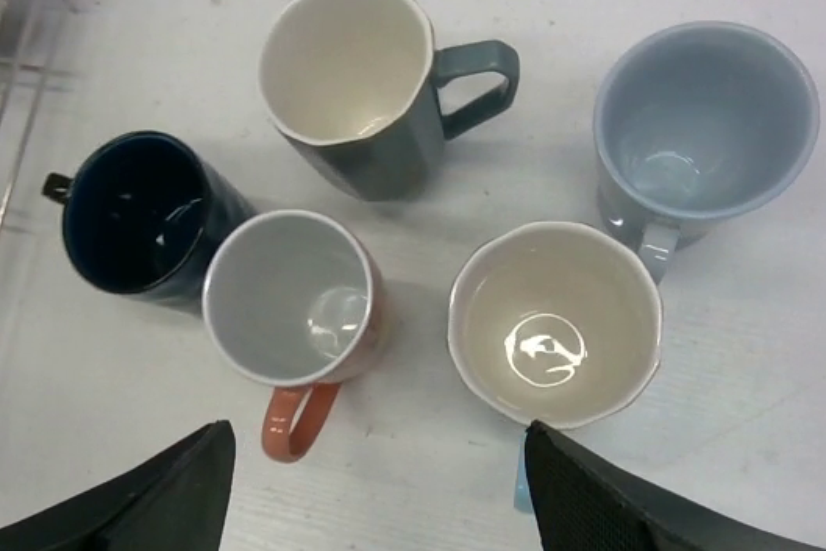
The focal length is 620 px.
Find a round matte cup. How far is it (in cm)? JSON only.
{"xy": [558, 370], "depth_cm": 34.4}
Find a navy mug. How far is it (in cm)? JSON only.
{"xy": [152, 211], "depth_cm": 38.4}
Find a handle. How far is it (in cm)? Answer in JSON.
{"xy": [478, 58], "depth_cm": 27.2}
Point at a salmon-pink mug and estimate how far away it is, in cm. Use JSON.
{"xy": [294, 297], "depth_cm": 35.1}
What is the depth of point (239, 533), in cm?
37.5
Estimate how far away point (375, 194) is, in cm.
33.8
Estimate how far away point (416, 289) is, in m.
0.369
